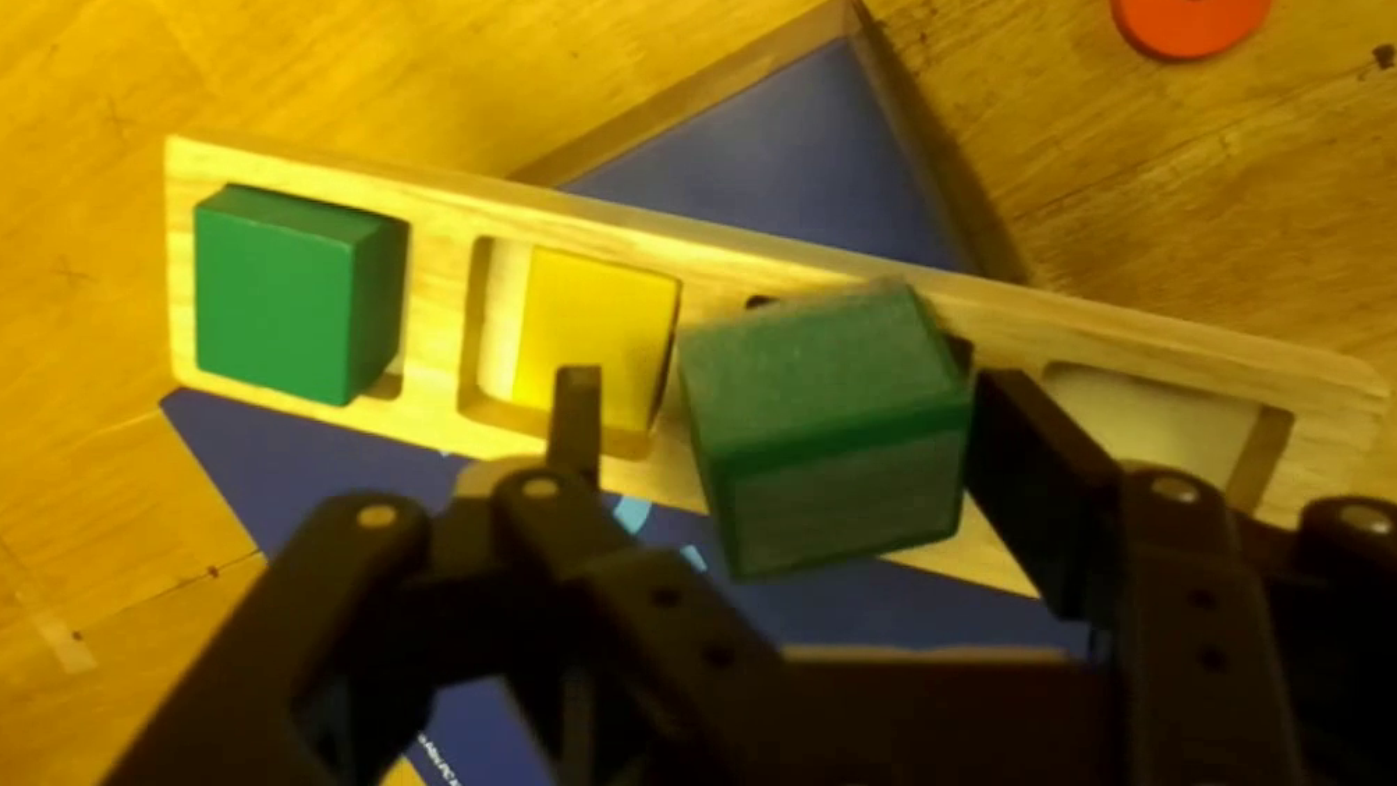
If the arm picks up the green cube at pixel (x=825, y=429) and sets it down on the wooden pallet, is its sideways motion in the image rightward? Yes.
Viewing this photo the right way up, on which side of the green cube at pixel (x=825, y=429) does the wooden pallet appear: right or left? Right.
